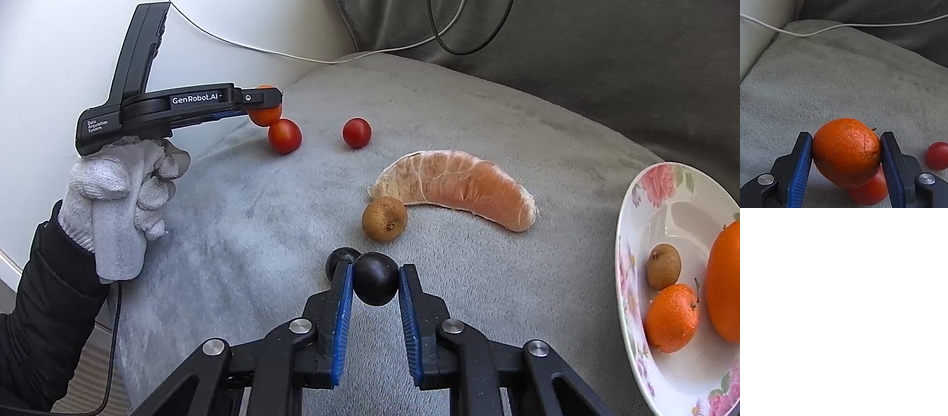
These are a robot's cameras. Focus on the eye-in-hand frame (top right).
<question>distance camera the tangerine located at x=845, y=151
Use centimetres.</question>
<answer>Roughly 10.6 cm.</answer>
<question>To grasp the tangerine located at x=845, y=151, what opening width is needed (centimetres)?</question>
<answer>I'd estimate 4.0 cm.</answer>
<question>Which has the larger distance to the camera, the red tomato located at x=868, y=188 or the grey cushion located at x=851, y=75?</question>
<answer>That's the grey cushion.</answer>
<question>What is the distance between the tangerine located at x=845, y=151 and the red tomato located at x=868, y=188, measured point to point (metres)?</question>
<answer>0.037 m or so.</answer>
